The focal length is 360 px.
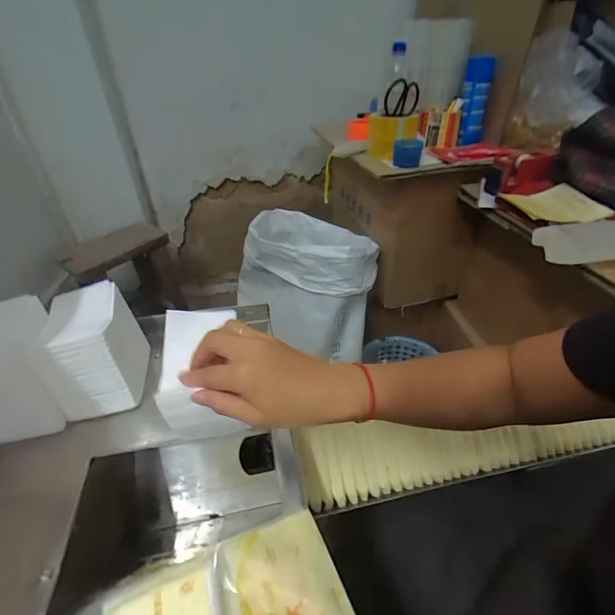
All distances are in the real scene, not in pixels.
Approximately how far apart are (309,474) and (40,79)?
1265 millimetres

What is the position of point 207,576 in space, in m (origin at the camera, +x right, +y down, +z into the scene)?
(-0.074, 0.197, 0.261)

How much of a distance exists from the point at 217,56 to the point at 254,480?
963 mm

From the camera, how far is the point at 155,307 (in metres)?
1.55

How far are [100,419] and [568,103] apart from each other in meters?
1.11

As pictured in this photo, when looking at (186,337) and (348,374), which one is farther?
(186,337)

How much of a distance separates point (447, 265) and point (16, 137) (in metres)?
1.42

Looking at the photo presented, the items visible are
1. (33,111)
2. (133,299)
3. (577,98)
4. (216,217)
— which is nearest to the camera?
(577,98)

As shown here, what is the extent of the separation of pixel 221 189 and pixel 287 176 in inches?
11.31

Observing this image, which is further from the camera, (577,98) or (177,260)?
(177,260)

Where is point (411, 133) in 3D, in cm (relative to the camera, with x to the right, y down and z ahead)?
(26.6, -44.6, 91.2)

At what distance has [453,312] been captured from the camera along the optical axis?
113.5cm

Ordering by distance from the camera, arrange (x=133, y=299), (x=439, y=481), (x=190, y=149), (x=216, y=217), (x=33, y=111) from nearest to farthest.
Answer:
(x=439, y=481) < (x=33, y=111) < (x=190, y=149) < (x=133, y=299) < (x=216, y=217)

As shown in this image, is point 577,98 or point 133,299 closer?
point 577,98

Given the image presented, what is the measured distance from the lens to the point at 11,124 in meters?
1.11

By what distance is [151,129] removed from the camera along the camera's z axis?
51.63 inches

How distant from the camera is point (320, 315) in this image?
0.90 meters

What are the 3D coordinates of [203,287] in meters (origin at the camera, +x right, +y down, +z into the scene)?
(-0.518, -0.097, 1.767)

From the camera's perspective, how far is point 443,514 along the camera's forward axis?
19.17 inches

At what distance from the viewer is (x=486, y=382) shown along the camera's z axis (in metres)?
0.33

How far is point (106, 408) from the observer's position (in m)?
0.37

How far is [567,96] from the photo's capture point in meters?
0.81

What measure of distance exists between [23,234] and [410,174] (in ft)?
4.86
